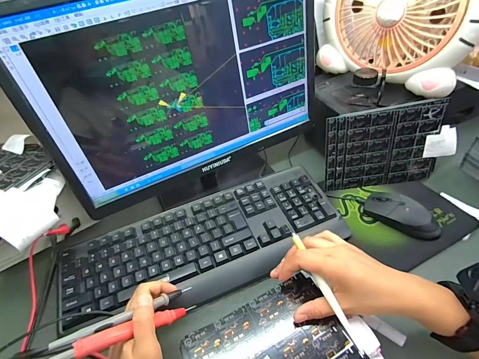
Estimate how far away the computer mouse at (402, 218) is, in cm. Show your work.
Endpoints: (367, 197), (441, 232)
True span: about 13.6 cm
Span in the image = sqrt((441 - 367)^2 + (232 - 197)^2) = 82 px
Focal length: about 280 px
Depth = focal length * true span / span in the image = 280 * 13.6 / 82 = 46.4 cm
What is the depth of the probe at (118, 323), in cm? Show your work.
Endpoints: (48, 350), (190, 288)
True span: about 15.9 cm
Span in the image = sqrt((190 - 48)^2 + (350 - 288)^2) = 155 px
Depth = focal length * true span / span in the image = 280 * 15.9 / 155 = 28.7 cm
